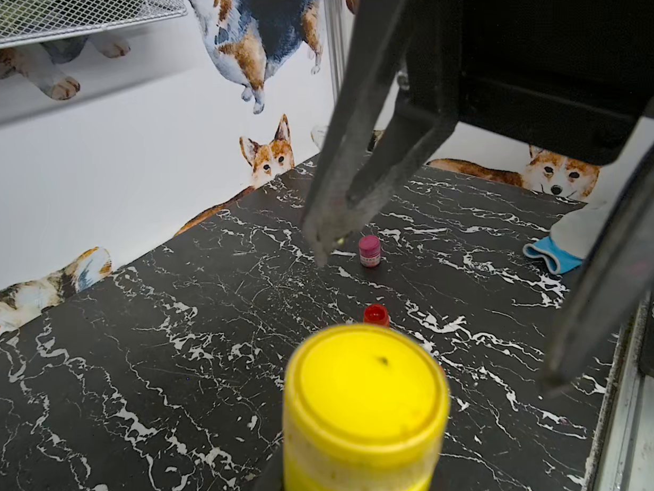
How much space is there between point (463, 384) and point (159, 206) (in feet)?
1.99

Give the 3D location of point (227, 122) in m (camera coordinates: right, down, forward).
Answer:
(-0.201, -0.235, 0.767)

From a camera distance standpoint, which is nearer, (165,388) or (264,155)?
(165,388)

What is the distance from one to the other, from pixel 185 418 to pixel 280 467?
372 mm

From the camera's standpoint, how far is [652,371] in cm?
35.2

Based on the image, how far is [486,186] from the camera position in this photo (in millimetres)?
703

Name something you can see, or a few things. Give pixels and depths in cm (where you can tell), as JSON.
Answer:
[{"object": "pink jar", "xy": [369, 249], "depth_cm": 54.4}, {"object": "blue cloth", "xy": [551, 253], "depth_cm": 49.9}, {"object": "small red jar", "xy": [377, 316]}]

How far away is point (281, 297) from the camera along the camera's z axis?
531 mm

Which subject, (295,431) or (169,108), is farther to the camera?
(169,108)

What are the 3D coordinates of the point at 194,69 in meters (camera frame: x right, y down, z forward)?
(-0.240, -0.302, 0.695)

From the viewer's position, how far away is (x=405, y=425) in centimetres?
5.8

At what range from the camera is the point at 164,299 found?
0.56 m

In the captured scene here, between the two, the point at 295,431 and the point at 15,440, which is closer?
the point at 295,431

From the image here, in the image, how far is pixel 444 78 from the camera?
0.348 ft

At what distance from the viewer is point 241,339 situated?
477 millimetres

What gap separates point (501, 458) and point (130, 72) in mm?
730

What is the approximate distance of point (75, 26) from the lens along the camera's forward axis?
17.90 inches
